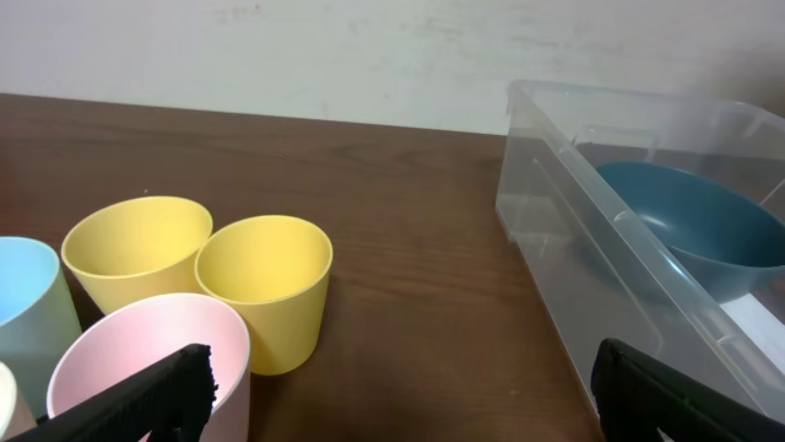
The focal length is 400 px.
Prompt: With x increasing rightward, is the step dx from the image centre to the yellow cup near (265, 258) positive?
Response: No.

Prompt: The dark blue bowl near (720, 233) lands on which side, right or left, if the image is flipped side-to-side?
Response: Left.

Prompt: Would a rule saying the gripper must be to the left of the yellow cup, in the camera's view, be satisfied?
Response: No.

